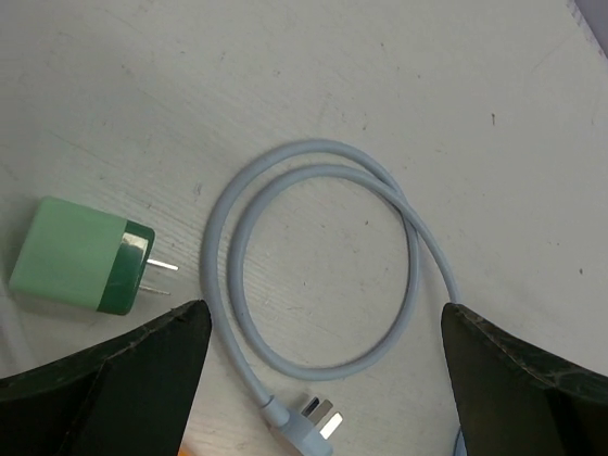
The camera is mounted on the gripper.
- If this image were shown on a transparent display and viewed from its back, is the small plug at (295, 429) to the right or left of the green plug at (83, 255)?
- Left
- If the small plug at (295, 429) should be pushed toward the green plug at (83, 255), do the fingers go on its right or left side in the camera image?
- Right
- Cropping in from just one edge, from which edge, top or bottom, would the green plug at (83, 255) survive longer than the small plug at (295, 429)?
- Bottom
